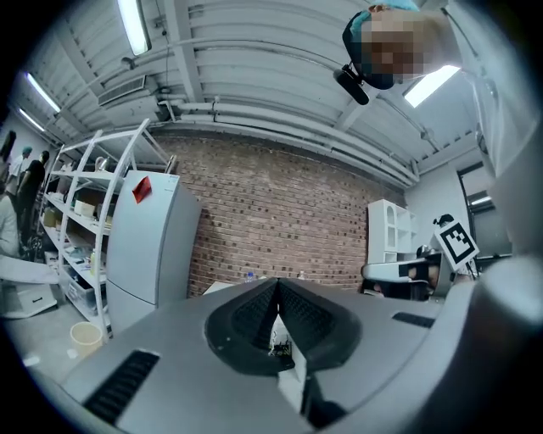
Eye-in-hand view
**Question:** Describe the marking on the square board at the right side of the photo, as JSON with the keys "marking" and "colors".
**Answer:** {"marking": "blocky square fiducial-style pattern", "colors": ["black", "white"]}

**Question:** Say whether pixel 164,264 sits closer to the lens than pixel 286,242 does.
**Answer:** Yes

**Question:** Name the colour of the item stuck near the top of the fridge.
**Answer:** Red

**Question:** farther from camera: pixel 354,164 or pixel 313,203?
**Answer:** pixel 354,164

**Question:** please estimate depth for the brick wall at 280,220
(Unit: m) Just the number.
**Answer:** 1.37

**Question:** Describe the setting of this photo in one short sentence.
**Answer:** It is an indoor workspace with a brick wall, shelving and a white ceiling with exposed pipes.

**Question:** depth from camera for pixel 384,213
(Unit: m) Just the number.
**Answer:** 1.28

